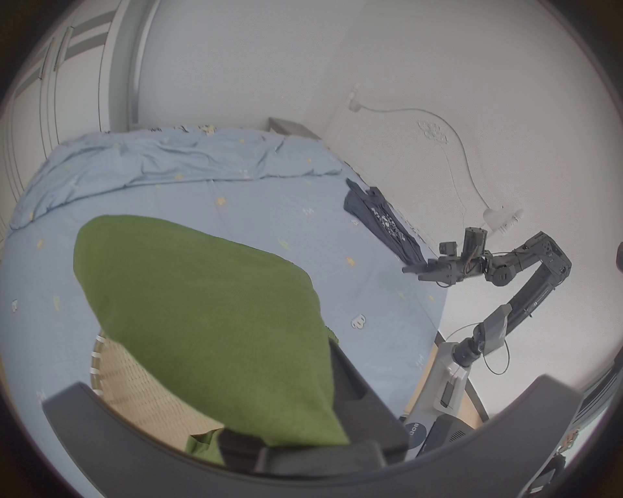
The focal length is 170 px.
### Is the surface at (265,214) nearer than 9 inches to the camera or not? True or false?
false

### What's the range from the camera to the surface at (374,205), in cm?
88.4 centimetres

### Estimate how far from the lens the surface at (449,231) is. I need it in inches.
33.7 inches

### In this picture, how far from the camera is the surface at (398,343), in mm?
423 millimetres

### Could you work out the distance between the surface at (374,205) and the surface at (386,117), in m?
0.682 metres

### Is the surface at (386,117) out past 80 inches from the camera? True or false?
false

